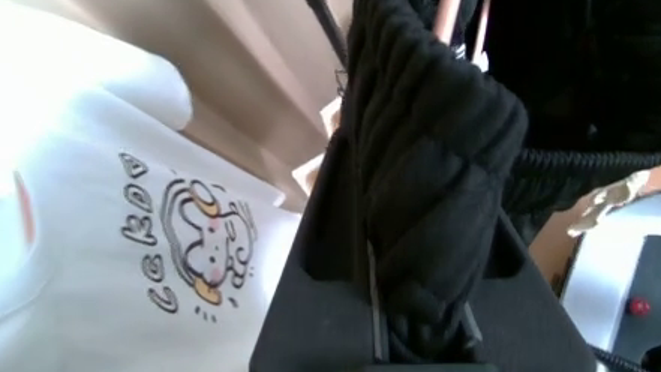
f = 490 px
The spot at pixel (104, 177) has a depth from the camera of 47 cm.
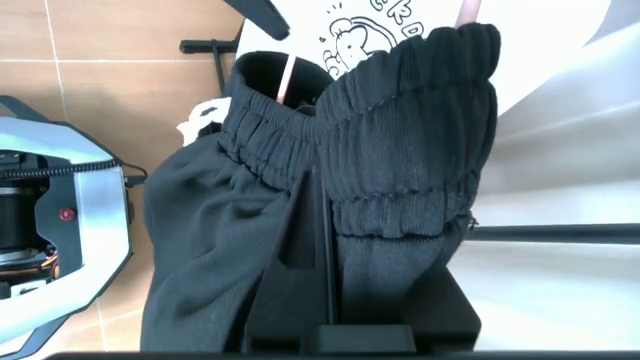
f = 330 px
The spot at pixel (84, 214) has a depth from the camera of 78 cm.
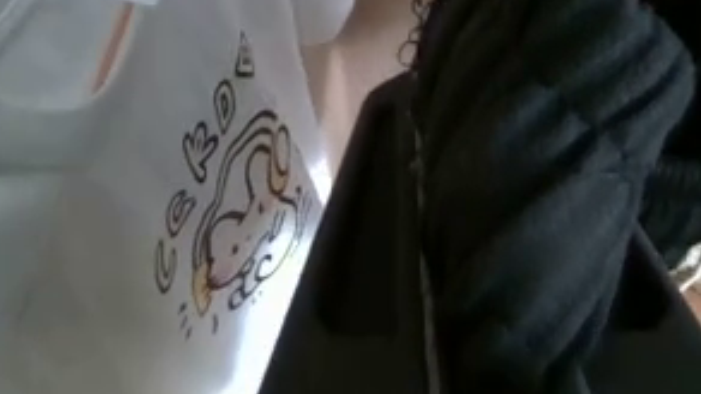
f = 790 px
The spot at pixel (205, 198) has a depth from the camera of 50 cm.
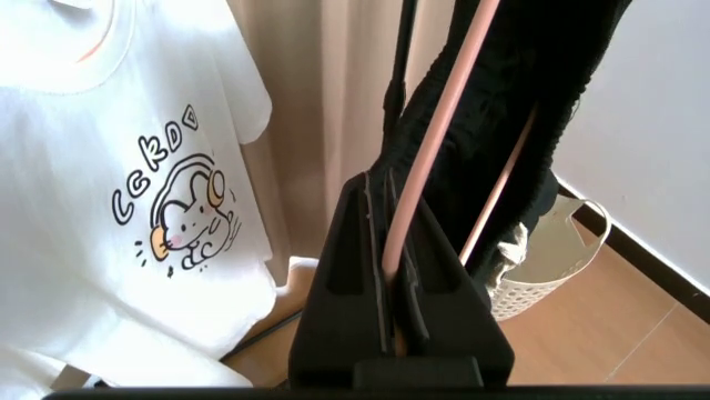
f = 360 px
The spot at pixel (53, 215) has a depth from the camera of 31 cm.
